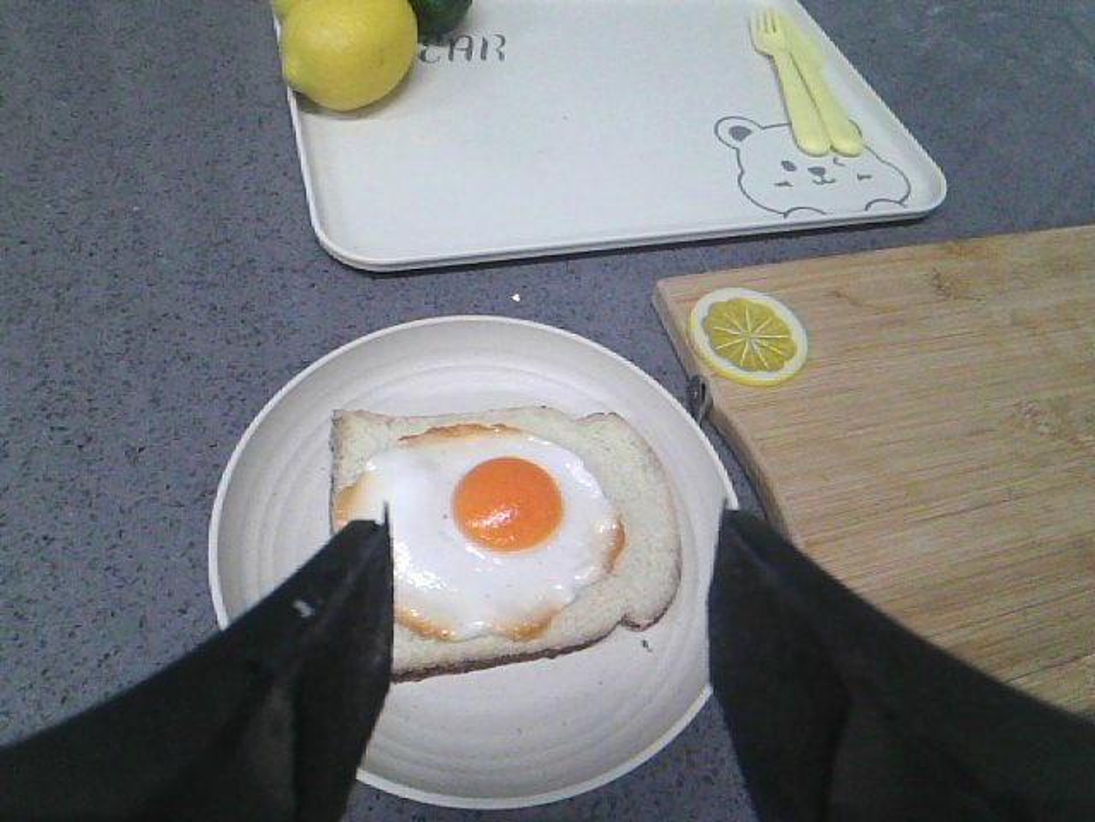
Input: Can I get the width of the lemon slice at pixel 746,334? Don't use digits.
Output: six centimetres
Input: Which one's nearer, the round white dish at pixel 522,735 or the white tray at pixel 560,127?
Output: the round white dish
